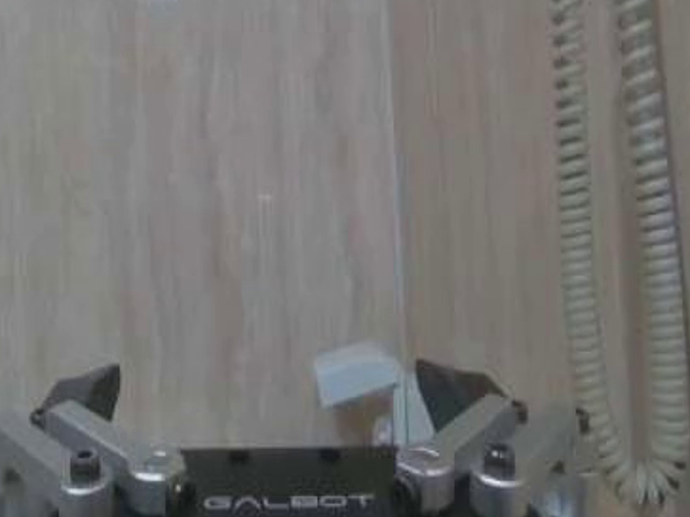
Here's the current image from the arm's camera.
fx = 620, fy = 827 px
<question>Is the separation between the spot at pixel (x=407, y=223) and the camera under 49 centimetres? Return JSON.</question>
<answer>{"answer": false}</answer>
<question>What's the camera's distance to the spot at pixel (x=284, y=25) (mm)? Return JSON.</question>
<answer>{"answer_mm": 988}</answer>
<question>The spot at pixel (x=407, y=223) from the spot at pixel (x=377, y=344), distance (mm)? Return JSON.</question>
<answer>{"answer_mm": 159}</answer>
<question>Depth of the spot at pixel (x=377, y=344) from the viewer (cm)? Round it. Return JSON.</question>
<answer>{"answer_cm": 99}</answer>
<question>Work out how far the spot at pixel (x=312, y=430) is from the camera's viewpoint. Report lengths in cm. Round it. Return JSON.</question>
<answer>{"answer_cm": 98}</answer>
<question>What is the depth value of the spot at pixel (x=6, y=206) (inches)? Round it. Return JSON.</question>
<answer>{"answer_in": 36}</answer>
